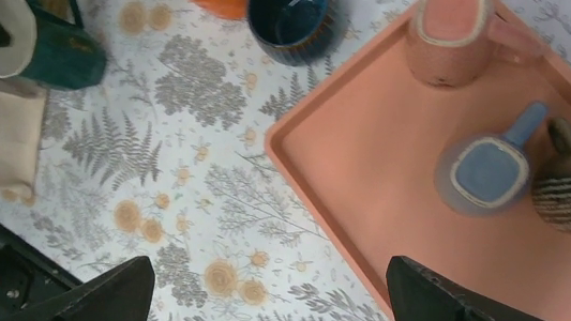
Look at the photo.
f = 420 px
Q: Suppose the right side of the image were blacked out. Would the dark teal mug at pixel [51, 51] be hidden?
A: no
Q: Suppose an object were set at the exact midpoint of the blue mug at pixel [297, 23] and the dark teal mug at pixel [51, 51]. Would it show up left of the blue mug at pixel [297, 23] in the image?
A: yes
